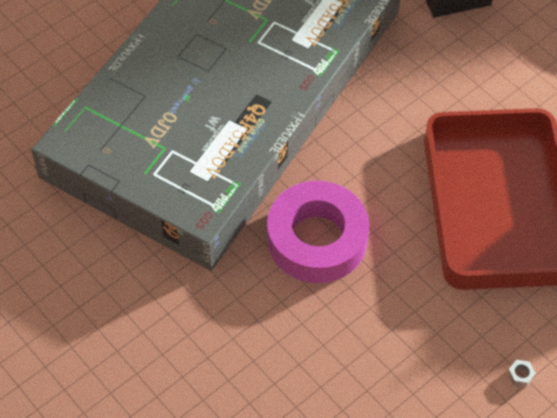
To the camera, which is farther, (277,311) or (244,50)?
(244,50)

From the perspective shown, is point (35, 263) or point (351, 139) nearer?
point (35, 263)

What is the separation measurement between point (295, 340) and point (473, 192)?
148 mm

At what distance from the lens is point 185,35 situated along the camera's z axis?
0.799 meters

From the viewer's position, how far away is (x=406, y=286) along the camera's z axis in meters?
0.742

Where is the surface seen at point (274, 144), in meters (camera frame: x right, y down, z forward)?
(-0.002, -0.039, 0.756)

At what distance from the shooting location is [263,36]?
31.49 inches

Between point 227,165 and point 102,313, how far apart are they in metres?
0.114

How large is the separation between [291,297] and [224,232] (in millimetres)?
55

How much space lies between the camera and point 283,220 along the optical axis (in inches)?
29.23

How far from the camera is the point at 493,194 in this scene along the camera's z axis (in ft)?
2.537

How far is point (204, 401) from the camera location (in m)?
0.701

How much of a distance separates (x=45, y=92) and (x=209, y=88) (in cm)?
11.4

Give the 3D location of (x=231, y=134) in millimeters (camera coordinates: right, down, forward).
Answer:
(-29, -45, 759)

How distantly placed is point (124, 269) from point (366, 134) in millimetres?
178

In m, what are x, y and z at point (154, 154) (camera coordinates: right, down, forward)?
(-0.074, -0.032, 0.750)

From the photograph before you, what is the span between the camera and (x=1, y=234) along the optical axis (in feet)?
2.483

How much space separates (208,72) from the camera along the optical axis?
78.4 cm

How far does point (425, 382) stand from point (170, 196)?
7.16 inches

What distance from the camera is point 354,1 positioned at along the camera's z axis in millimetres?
816

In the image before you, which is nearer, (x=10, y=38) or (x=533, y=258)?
(x=533, y=258)
